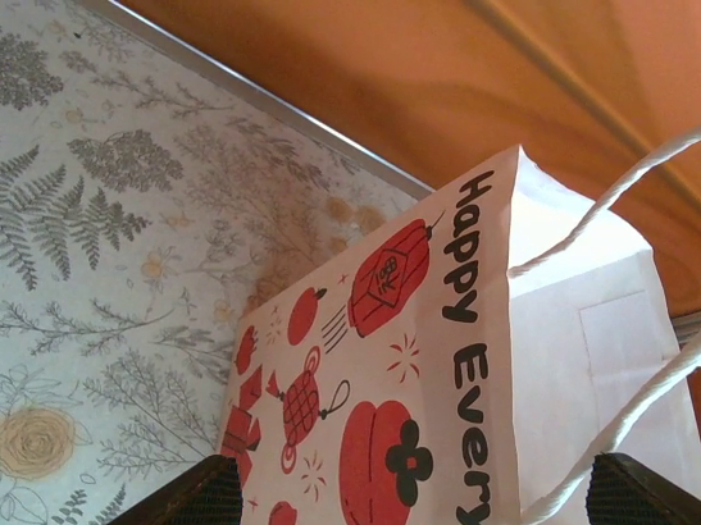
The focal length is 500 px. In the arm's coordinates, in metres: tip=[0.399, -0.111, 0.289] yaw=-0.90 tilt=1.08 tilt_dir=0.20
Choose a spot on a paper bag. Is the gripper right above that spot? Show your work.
Paper bag: at (415, 393)
Spot straight below the gripper: (103, 520)
Gap right in the picture ~ 0.056 m
Gap up in the picture ~ 0.040 m
Picture right, in the arm's axes = (cos(yaw), sin(yaw)) = (cos(-0.90), sin(-0.90)) = (0.622, -0.783)
Picture up, in the arm's axes = (-sin(yaw), cos(yaw)) = (0.783, 0.622)
Move = gap right * picture right + gap up * picture up = 0.056 * (0.622, -0.783) + 0.040 * (0.783, 0.622) = (0.066, -0.019) m
Goal = tip + move = (0.399, -0.111) + (0.066, -0.019) = (0.465, -0.130) m
Length of the move = sqrt(0.066**2 + (-0.019)**2) = 0.069 m
Lined up (within 0.02 m)? 0.069 >= 0.02, so no
